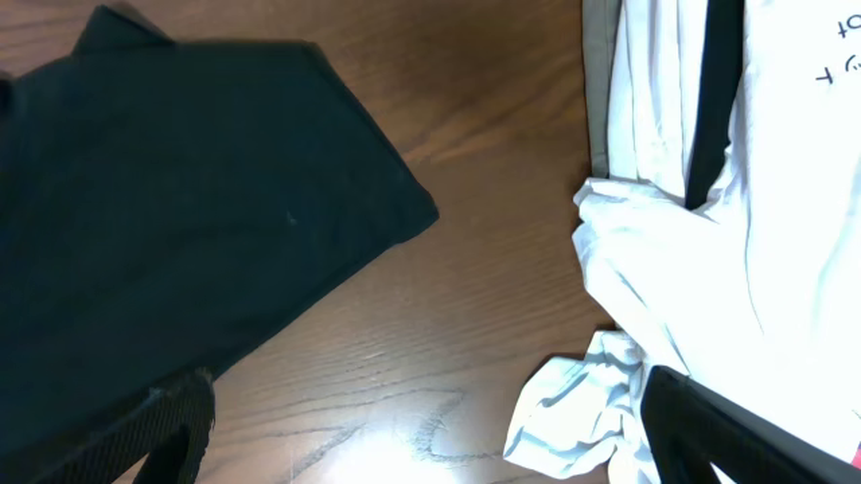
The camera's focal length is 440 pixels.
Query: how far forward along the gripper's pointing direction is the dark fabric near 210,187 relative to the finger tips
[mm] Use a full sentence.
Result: The approach depth from the fingertips to the dark fabric near 210,187 is about 264mm.
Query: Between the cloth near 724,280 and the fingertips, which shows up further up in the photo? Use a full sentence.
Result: The cloth near 724,280 is further up in the photo.
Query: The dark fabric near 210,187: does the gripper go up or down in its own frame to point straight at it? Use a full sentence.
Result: In the end effector's frame, the vertical direction toward the dark fabric near 210,187 is down.
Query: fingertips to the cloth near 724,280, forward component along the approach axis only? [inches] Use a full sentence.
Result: In the pointing direction, the distance still to close between the jaws and the cloth near 724,280 is 7.0in.
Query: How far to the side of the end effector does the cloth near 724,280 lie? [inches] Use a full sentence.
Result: Centering the tool tip on the cloth near 724,280 calls for a sideways translation of 7.7in to the right.
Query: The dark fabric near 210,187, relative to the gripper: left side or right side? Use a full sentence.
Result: For alignment with the dark fabric near 210,187, the direction of travel is left.
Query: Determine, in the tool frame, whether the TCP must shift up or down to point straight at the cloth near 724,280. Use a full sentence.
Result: To aim directly at the cloth near 724,280, the end effector must shift, in its own frame, down.
